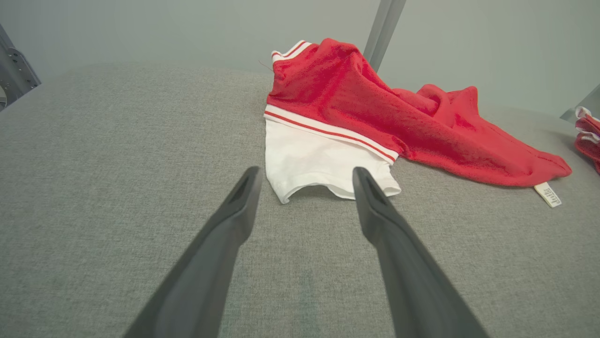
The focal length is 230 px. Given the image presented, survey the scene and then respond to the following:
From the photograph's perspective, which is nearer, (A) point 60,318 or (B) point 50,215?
(A) point 60,318

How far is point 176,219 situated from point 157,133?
0.358 ft

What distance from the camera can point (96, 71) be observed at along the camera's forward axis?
30.6 cm

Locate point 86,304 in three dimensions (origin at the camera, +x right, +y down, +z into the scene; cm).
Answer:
(-13.5, 9.1, 13.5)

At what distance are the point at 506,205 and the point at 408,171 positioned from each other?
11.2 centimetres

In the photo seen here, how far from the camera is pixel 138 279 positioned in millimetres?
148

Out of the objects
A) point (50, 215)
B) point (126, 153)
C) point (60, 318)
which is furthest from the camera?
point (126, 153)

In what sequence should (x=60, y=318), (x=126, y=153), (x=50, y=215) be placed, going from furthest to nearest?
(x=126, y=153) > (x=50, y=215) > (x=60, y=318)

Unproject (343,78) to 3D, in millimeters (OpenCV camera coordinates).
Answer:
(48, -93, 254)

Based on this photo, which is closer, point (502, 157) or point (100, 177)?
point (100, 177)

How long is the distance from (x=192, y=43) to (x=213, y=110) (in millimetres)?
444

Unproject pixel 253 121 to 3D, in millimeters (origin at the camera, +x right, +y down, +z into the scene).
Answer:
(-56, -48, 271)

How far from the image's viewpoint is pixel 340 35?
0.628 m

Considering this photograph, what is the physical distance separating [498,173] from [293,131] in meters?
0.248

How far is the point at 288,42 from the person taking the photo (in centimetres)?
62.5

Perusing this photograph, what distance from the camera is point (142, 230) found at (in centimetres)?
16.9

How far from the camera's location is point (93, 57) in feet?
1.875

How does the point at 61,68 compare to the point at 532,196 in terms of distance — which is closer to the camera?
the point at 532,196

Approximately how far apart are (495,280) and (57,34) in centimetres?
93.0

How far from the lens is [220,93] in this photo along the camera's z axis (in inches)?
12.02

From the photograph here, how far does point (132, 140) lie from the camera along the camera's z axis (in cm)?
22.5

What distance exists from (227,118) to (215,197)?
11.1 centimetres

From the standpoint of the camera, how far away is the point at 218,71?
34.8 cm
